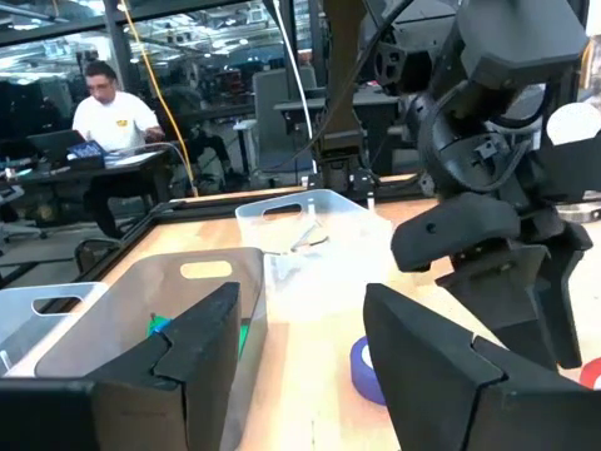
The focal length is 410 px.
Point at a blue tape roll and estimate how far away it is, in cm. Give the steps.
Location: (364, 377)
Endpoints: (354, 343), (371, 400)
Size in pixels = sqrt((371 - 354)**2 + (400 - 343)**2) = 59 px
Actual size ~ 4.5 cm
Distance from the camera = focal length * actual size / size in pixels = 410 * 4.5 / 59 = 31.3 cm
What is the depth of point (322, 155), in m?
0.701
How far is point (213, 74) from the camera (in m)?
3.436
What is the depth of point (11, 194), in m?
3.497
